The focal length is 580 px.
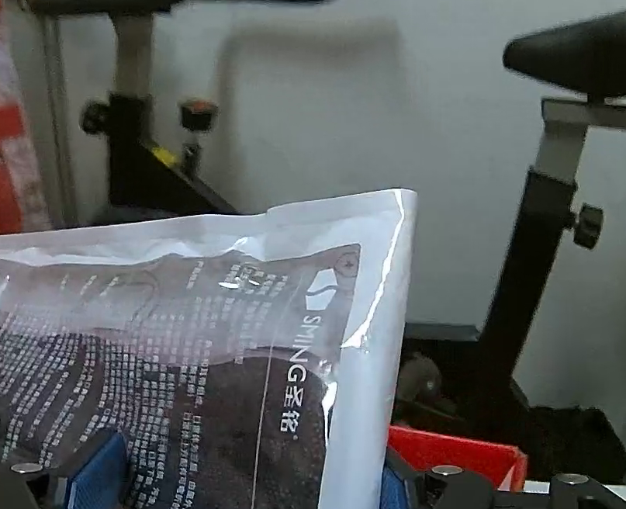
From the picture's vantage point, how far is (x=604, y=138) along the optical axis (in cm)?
85.5

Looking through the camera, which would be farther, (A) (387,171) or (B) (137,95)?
(A) (387,171)

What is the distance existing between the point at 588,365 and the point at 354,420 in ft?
3.386

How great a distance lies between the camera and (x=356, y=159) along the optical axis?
1009 mm

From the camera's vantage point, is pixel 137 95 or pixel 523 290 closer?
pixel 523 290

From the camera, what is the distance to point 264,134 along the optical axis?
105.0 cm

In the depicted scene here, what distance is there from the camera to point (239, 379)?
14.7cm

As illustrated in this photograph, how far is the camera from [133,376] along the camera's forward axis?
0.160 meters

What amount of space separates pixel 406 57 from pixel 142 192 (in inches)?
18.87

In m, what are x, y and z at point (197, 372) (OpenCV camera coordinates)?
(-0.031, 0.032, 0.152)

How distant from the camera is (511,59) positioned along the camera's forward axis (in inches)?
24.42

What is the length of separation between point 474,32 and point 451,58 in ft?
0.194

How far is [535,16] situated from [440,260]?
0.456m

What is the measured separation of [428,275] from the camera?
3.410 ft

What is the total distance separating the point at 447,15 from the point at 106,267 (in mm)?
835

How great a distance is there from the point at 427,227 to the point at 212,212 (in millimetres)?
395

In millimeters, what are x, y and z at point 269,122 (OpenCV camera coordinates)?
(-76, -240, 1038)

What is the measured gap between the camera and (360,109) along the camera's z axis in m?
0.972

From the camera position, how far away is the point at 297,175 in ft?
3.477

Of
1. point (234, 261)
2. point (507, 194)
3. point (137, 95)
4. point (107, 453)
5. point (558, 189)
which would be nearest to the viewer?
point (107, 453)

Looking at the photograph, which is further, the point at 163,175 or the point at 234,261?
the point at 163,175

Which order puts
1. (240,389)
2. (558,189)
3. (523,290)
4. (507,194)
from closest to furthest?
(240,389) < (558,189) < (523,290) < (507,194)

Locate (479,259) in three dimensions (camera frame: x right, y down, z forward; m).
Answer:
(0.295, 0.006, 0.994)
